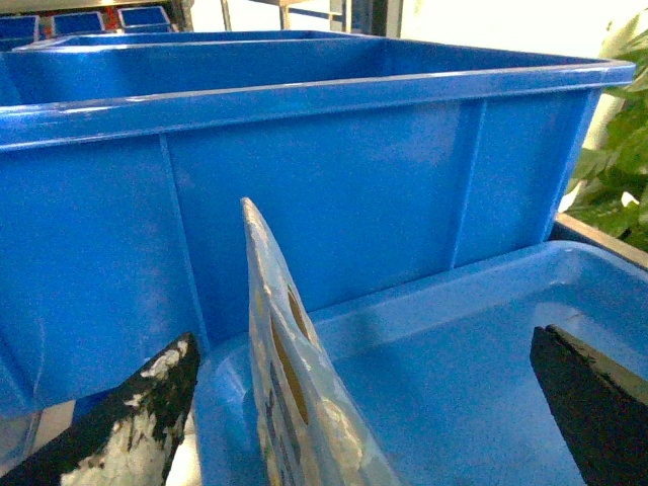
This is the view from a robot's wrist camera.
Tell me the distance from the viewpoint to the spot at x=404, y=399.
26cm.

How far off is the spot at x=404, y=399 from the spot at x=333, y=140?
17cm.

Can you tell how far the spot at x=10, y=239 is from the camera?
19cm.

How far is the spot at x=333, y=140 from where the picture was taken?
23cm.

Of the spot at x=105, y=190 and the spot at x=376, y=405, which sits deeper in the scene?
The spot at x=376, y=405.

Depth of the spot at x=617, y=79 from the viewer?
30cm.

